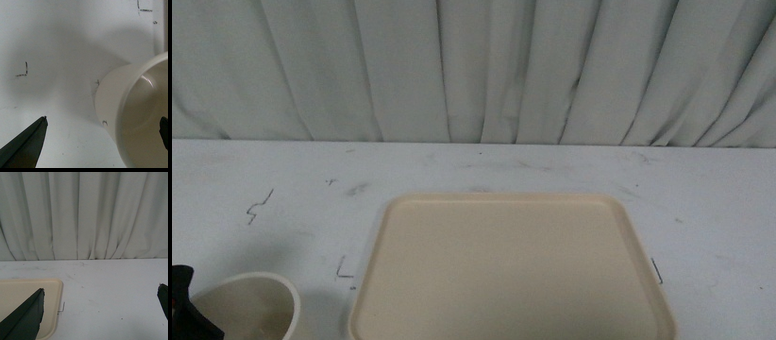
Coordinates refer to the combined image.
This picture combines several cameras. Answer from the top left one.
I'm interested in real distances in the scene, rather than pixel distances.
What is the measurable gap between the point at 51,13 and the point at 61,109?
0.111 metres

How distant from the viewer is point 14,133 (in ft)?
0.519

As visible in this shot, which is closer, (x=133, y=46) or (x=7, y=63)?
(x=7, y=63)

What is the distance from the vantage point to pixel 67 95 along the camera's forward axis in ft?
0.543

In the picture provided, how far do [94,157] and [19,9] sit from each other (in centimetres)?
19.6

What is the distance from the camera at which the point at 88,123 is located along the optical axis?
0.557 feet

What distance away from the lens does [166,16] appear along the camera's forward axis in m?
0.181

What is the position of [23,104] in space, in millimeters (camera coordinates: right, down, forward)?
(-68, 23, 159)

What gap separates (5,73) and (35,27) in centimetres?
6.2

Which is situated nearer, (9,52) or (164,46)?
(9,52)

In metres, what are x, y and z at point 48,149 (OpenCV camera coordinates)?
(-0.042, 0.077, 0.164)

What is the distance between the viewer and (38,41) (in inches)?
6.32

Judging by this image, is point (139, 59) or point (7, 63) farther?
point (139, 59)

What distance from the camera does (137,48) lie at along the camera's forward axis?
178 mm

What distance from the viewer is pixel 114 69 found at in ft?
0.569

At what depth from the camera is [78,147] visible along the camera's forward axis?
0.169 metres

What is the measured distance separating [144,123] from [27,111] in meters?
0.142
